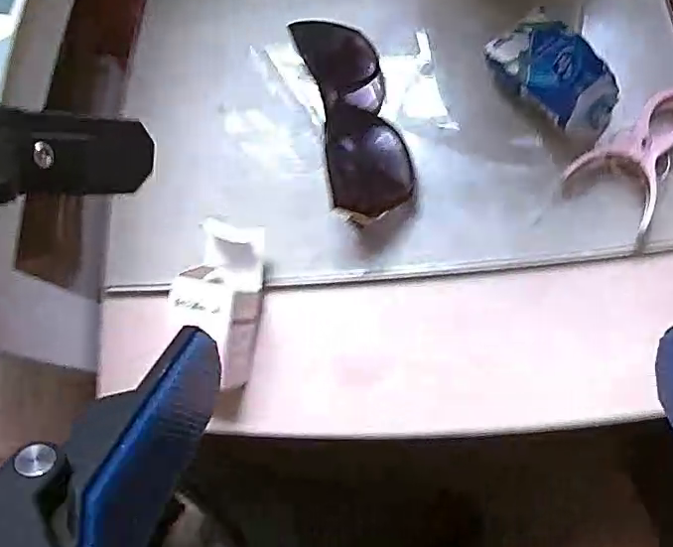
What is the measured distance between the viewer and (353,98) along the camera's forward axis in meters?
0.34

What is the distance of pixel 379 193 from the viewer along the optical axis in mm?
333

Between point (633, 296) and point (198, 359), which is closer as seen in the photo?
point (198, 359)

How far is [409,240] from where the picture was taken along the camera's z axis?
346 millimetres

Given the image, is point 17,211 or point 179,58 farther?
point 179,58

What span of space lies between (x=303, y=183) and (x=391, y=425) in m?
0.15

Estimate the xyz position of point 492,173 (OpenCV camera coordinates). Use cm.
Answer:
(9.0, -5.8, 34.2)

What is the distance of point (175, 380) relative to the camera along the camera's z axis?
10.6cm

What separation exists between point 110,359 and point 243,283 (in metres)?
0.12

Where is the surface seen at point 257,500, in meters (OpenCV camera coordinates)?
(-0.132, 0.359, 0.914)

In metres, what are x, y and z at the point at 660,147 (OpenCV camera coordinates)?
(0.181, -0.067, 0.303)

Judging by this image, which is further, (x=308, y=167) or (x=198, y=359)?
(x=308, y=167)

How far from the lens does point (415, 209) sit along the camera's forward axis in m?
0.35

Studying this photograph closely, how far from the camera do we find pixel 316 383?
0.35m

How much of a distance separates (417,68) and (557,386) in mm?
212

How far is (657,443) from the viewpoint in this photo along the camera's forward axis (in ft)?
1.77

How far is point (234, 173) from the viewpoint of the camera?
384 millimetres

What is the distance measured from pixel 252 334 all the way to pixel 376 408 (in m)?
0.08

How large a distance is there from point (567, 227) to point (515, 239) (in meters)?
0.03

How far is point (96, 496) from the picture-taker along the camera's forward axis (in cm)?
7.9

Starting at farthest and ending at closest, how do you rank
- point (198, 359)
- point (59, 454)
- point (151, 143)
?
point (151, 143) → point (198, 359) → point (59, 454)

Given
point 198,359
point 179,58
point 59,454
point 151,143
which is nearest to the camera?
point 59,454

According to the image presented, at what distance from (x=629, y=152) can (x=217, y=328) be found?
0.25m
